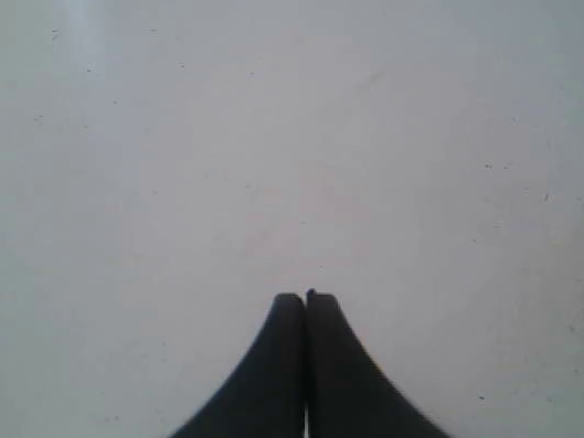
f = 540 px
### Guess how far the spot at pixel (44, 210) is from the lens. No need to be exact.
The depth is 31 centimetres.

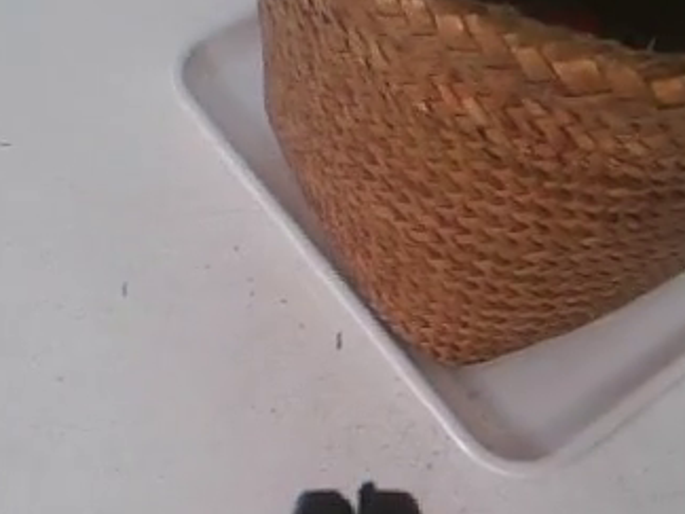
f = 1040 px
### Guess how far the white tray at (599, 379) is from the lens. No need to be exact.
The depth is 45 centimetres.

